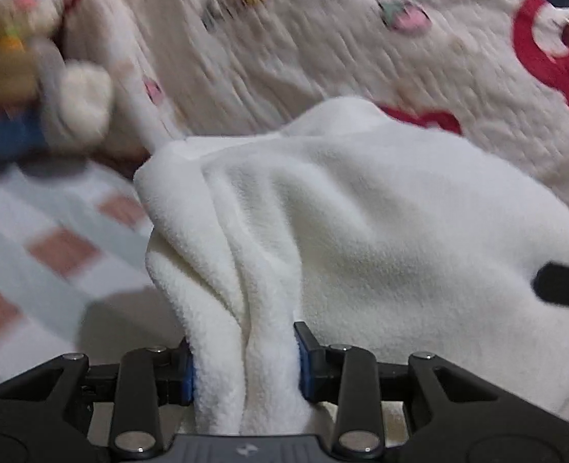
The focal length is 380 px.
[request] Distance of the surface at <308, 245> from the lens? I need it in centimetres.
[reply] 15.2 centimetres or so.
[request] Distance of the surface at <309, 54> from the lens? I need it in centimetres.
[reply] 48.6 centimetres or so.
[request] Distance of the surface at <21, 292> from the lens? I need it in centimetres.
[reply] 29.7 centimetres or so.
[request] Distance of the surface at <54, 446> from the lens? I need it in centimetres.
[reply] 5.0 centimetres or so.
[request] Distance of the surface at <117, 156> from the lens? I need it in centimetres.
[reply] 56.8 centimetres or so.
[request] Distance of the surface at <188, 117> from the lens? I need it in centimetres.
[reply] 54.3 centimetres or so.
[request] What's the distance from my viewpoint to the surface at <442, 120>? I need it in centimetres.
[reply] Estimated at 48.1 centimetres.
